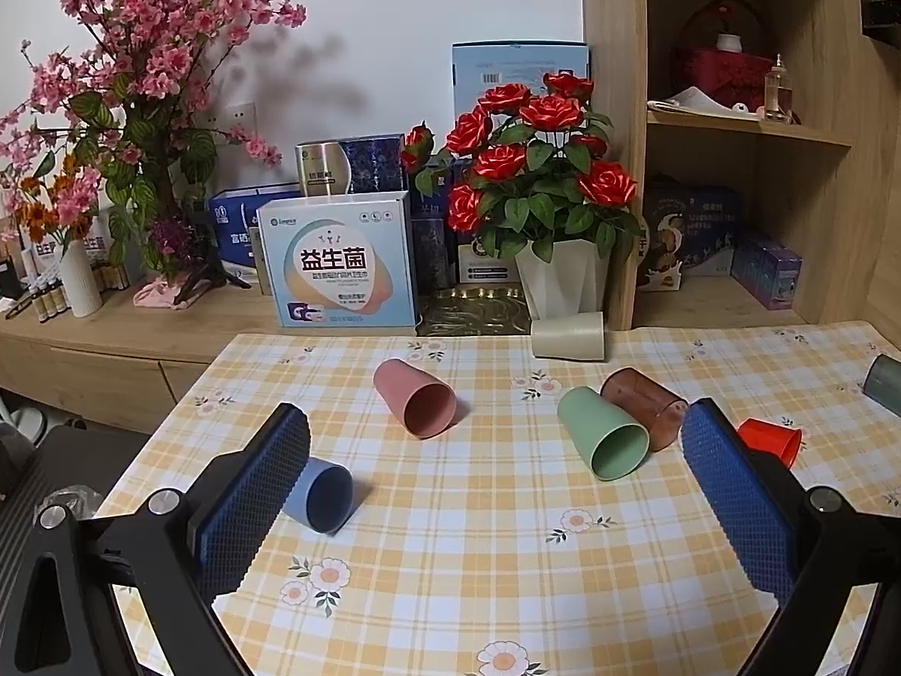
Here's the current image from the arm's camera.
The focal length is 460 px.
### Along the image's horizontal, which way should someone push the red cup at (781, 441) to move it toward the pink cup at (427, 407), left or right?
left

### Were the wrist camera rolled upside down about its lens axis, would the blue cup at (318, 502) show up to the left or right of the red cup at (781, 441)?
right

